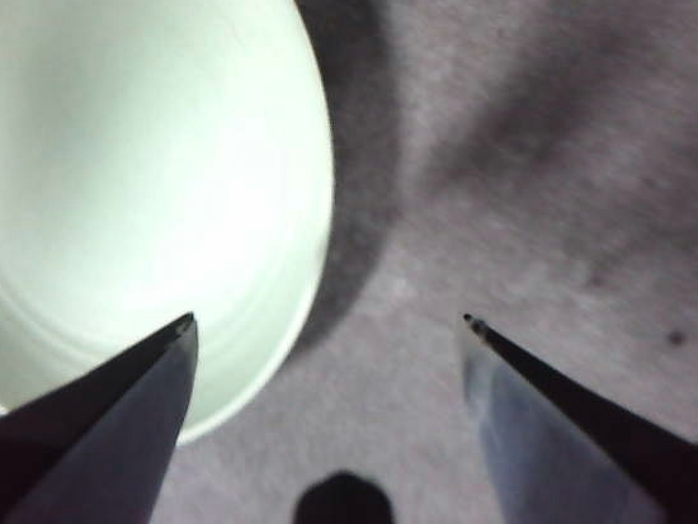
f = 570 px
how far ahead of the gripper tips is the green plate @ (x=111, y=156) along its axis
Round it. 0.09 meters in the pointing direction.
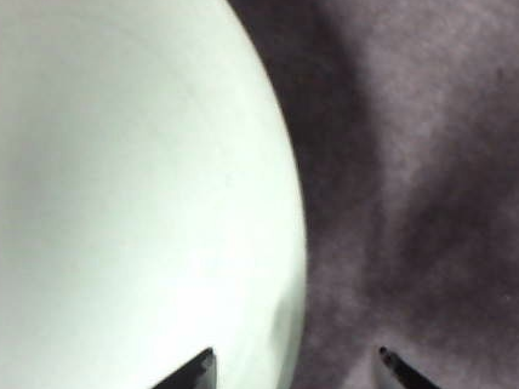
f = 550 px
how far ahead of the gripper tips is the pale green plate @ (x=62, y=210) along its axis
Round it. 0.06 meters in the pointing direction.
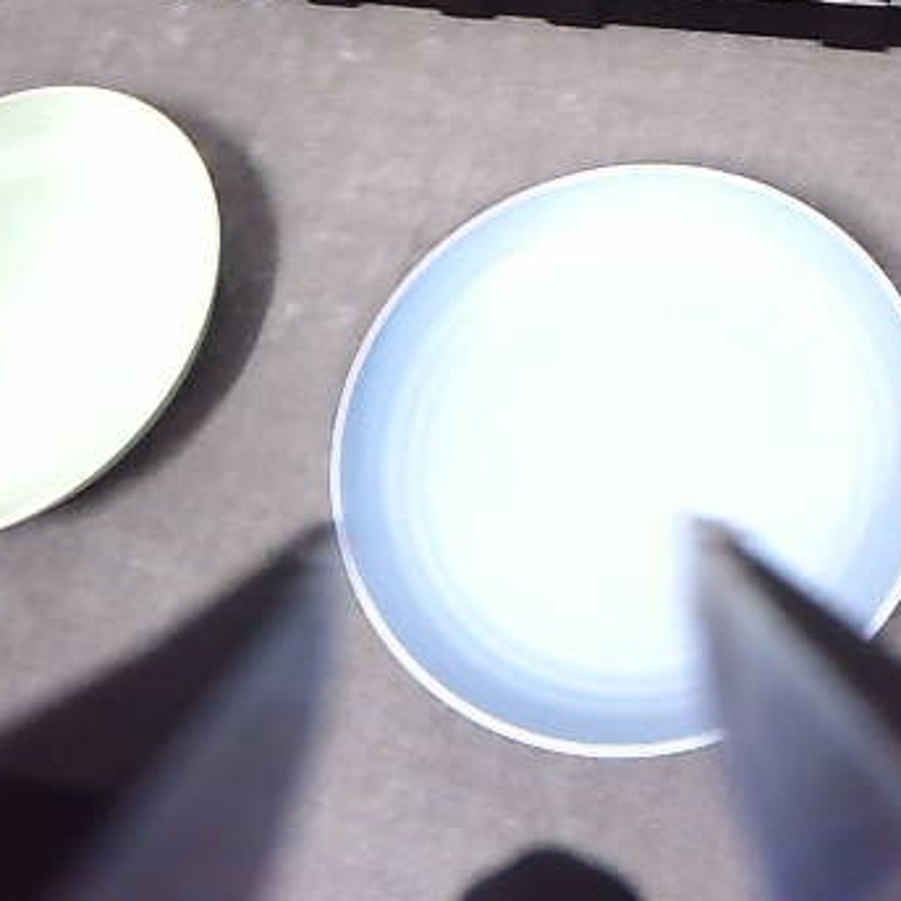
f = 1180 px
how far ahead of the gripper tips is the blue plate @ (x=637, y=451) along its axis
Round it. 0.25 meters in the pointing direction.
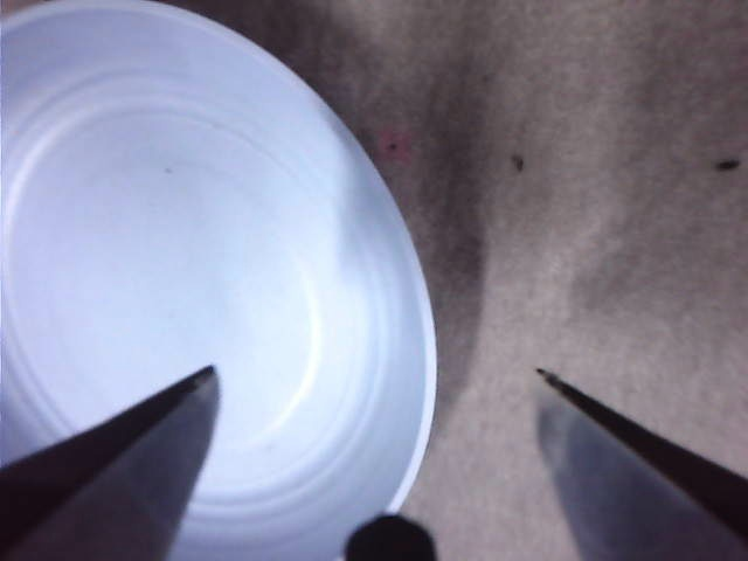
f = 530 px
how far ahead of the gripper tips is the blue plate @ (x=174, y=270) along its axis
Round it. 0.07 meters in the pointing direction.
